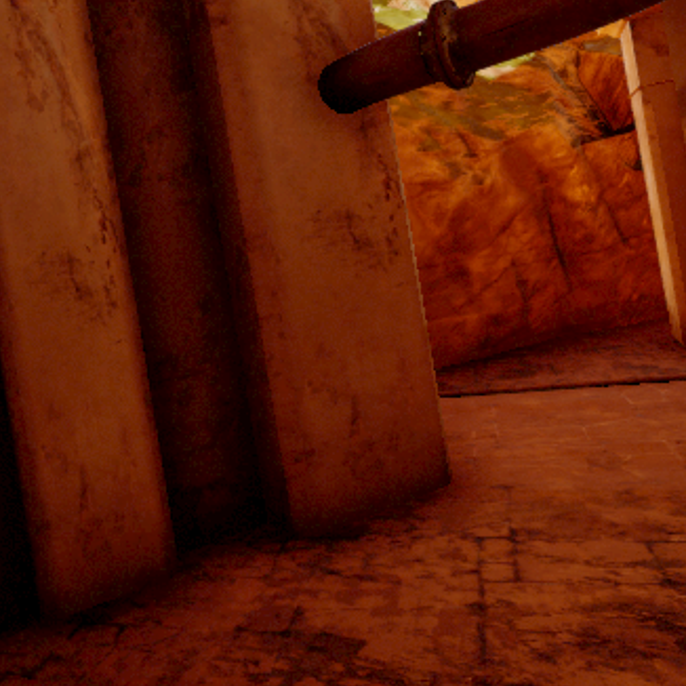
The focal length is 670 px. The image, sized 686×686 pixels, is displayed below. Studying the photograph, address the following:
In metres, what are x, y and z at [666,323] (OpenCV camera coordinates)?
(5.80, -0.53, 14.02)

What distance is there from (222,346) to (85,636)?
8.66 ft

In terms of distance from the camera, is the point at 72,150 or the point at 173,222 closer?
the point at 72,150

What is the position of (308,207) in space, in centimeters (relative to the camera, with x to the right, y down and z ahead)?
(-35, -128, 619)

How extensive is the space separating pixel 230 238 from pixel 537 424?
466cm

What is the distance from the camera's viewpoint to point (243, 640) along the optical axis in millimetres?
4908

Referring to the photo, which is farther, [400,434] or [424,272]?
[424,272]

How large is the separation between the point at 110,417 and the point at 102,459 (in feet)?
1.13

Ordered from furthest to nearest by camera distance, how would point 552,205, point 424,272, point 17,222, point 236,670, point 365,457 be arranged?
point 552,205, point 424,272, point 365,457, point 17,222, point 236,670

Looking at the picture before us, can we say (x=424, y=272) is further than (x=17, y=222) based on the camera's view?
Yes

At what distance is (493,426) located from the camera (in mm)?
9013

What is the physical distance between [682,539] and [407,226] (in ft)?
10.9

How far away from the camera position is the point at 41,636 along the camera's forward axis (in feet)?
16.8

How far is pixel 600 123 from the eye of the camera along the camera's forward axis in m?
15.3

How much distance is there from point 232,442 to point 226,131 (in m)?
2.94

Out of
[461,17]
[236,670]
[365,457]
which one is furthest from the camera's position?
[365,457]

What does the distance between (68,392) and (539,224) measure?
10.6 m

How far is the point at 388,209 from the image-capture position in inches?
265

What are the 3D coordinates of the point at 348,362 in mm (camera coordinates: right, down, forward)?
(-8, 145, 6518)

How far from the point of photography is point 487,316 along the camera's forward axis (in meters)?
13.0

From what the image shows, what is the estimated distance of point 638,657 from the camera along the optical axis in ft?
14.8

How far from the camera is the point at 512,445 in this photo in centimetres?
826

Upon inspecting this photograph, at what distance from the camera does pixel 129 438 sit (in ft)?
18.3
